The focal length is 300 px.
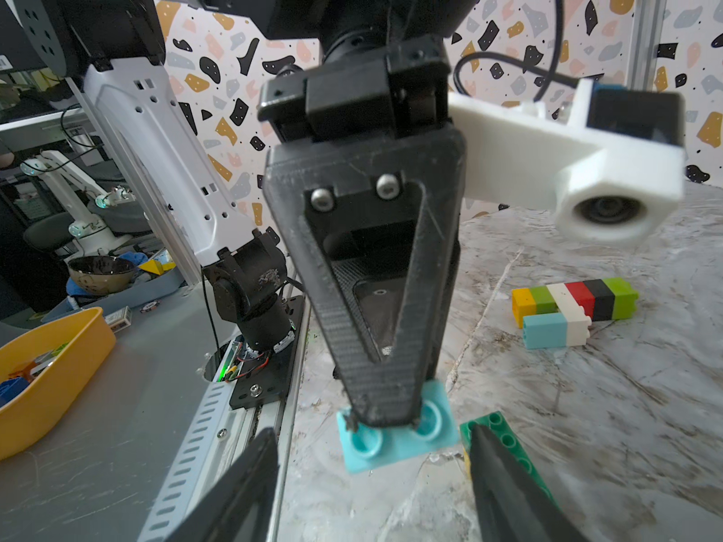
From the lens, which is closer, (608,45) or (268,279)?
(268,279)

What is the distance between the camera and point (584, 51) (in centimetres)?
58.2

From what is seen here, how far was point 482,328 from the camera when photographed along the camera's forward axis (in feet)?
1.200

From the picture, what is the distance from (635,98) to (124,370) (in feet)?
2.111

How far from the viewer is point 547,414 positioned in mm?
261

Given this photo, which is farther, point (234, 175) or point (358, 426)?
point (234, 175)

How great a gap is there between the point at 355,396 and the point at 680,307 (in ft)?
1.366

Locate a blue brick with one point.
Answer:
[398, 446]

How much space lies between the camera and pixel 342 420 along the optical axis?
0.258 ft

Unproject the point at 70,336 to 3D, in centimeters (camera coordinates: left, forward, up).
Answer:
(50.8, 55.8, -10.7)

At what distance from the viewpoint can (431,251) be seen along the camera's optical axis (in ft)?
0.267

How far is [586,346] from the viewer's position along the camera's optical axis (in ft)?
0.997

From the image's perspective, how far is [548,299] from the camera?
12.94 inches

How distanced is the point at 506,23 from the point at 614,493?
0.692 meters

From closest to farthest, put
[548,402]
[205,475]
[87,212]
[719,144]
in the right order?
[548,402], [205,475], [719,144], [87,212]

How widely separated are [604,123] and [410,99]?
0.215 ft

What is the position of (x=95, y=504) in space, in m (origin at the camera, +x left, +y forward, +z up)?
(0.261, 0.312, -0.214)

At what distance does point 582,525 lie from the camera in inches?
7.73
